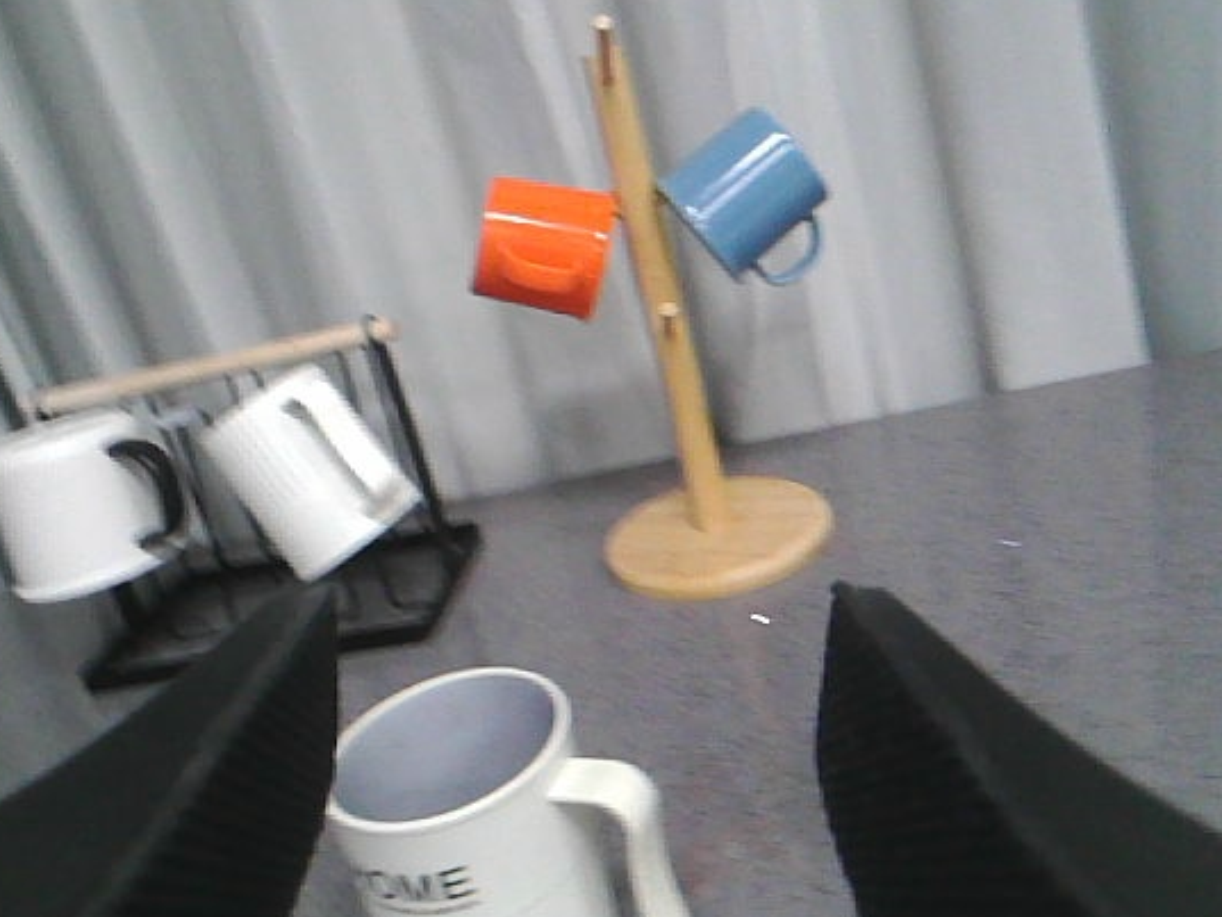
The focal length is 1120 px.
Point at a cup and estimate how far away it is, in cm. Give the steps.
Location: (749, 183)
Edge pixels: (707, 247), (809, 163)
Apparent size = sqrt((809 - 707)**2 + (247 - 163)**2) = 132 px
Actual size ~ 6.9 cm
Distance = focal length * actual size / apparent size = 1120 * 6.9 / 132 = 58.5 cm
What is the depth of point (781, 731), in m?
0.490
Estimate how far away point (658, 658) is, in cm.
57.2
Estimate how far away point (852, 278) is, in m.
0.767
